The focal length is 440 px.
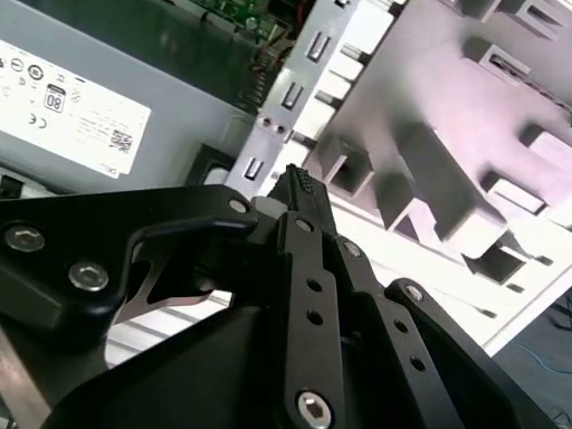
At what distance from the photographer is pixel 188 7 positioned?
0.319m

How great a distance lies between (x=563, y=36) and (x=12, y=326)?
0.385 meters

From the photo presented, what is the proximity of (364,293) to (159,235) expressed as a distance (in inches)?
1.97

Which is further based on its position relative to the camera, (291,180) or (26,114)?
(26,114)

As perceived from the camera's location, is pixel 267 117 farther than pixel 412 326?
Yes

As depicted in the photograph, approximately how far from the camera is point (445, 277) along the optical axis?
448mm

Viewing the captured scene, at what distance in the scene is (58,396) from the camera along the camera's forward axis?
66mm

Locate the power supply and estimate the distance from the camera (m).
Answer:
(79, 82), 0.196 m

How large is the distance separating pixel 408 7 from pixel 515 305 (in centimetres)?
32.3

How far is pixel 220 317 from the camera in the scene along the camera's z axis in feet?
0.280

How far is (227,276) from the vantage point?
0.382 ft

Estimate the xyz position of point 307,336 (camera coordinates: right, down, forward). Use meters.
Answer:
(0.004, 0.022, 0.079)

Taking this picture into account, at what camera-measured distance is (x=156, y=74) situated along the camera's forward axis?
0.194m

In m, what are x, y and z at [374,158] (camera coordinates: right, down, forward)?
(0.074, -0.047, 0.377)

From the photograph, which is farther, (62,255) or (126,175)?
(126,175)

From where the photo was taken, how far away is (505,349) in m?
1.684

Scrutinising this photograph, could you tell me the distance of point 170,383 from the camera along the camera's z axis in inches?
2.60

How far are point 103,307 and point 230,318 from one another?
25 mm
